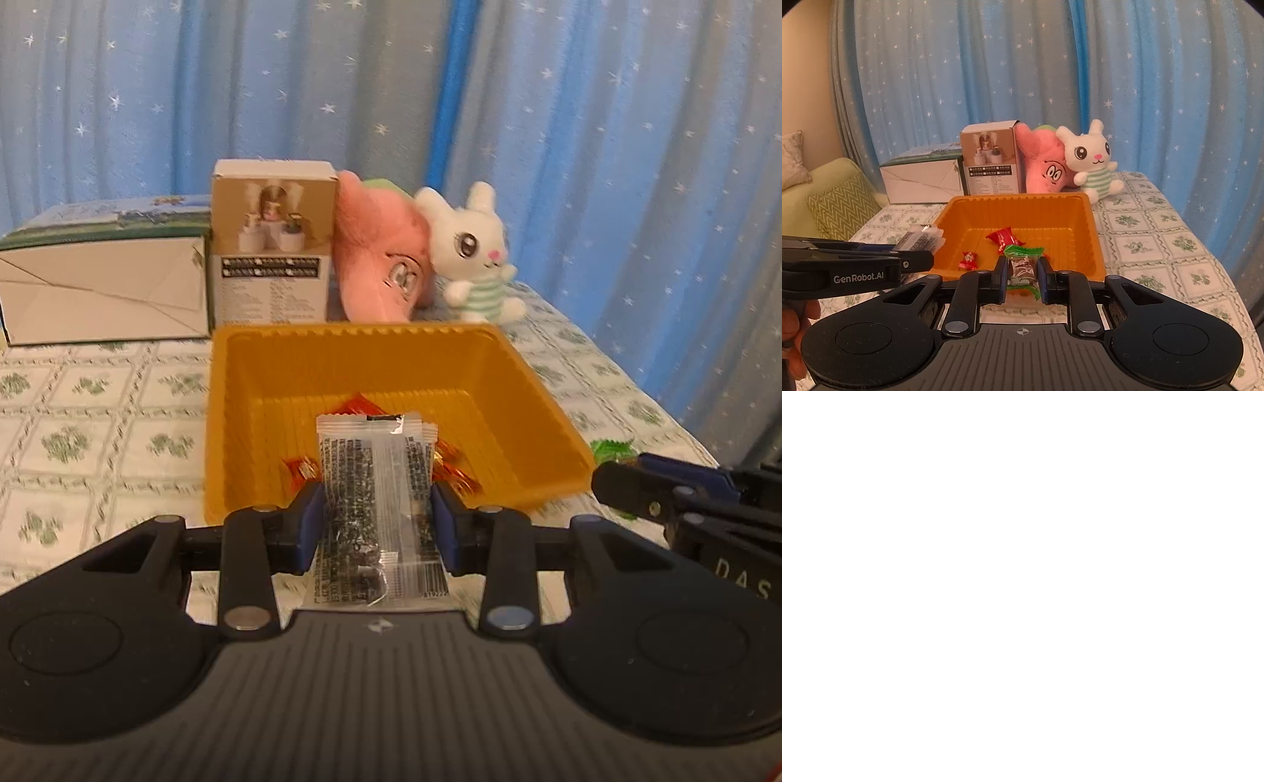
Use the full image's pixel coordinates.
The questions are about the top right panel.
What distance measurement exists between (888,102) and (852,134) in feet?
1.36

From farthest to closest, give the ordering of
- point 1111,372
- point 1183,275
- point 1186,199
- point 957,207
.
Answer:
point 1186,199 > point 957,207 > point 1183,275 > point 1111,372

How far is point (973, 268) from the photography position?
0.35m

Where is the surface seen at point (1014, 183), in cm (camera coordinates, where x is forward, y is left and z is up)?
(55.6, 2.0, 5.9)

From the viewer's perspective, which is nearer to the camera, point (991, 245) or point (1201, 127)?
point (991, 245)

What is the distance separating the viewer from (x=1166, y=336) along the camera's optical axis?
4.6 centimetres

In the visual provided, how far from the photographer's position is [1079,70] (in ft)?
1.86

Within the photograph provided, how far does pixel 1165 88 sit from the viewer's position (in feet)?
1.75

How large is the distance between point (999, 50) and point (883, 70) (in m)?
0.71

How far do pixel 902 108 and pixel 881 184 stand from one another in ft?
1.90

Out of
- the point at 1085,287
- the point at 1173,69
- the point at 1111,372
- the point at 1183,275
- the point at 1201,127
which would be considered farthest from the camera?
the point at 1201,127

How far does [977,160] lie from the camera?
0.54m

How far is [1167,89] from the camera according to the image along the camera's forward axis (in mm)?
534

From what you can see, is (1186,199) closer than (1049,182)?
No

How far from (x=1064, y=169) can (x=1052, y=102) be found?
24.7cm

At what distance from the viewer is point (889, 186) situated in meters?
0.58

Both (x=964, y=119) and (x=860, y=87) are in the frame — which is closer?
(x=964, y=119)

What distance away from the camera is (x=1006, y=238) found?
37.8 centimetres

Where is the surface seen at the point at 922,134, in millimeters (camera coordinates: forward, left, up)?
(951, 468, 346)

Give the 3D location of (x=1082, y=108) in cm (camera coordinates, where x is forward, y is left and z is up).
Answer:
(62.8, -18.5, 30.6)

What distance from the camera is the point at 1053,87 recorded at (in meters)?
0.60

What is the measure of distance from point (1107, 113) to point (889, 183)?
676 millimetres

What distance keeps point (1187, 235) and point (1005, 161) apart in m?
0.44
